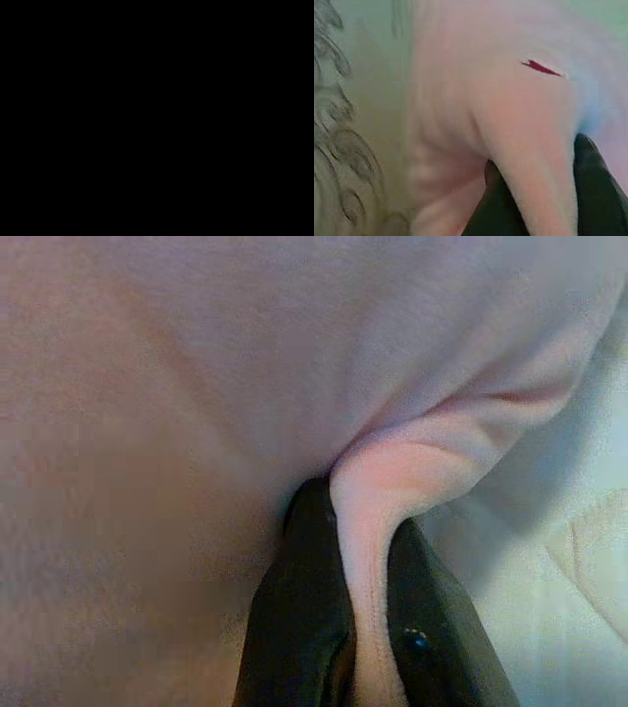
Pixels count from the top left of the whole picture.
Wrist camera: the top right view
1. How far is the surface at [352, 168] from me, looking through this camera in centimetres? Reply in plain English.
Around 17.5 cm.
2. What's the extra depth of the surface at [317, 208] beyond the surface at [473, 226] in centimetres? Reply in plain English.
The surface at [317, 208] sits 8.7 cm further back.
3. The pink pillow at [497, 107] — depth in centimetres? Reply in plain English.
About 7.9 cm from the camera.
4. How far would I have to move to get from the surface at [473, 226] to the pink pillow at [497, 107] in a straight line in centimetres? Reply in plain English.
approx 2.7 cm
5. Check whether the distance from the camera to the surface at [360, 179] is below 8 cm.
No
